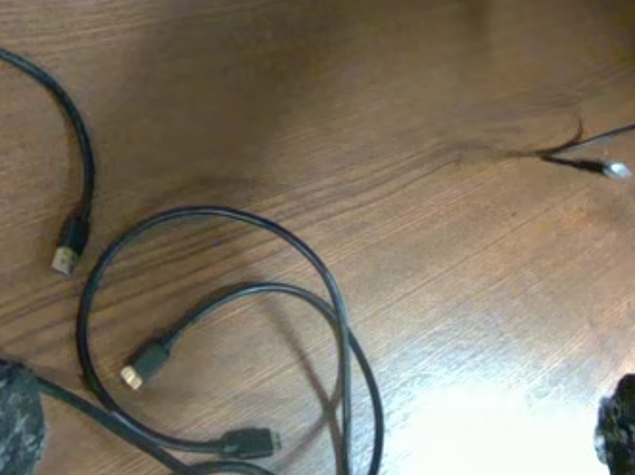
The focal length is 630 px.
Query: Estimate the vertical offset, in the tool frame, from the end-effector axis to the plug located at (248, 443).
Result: Move 22.1 cm down.
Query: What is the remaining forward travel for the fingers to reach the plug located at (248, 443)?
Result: 18.6 cm more.
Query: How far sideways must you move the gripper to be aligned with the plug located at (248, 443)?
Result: For the plug located at (248, 443): 5.1 cm left.
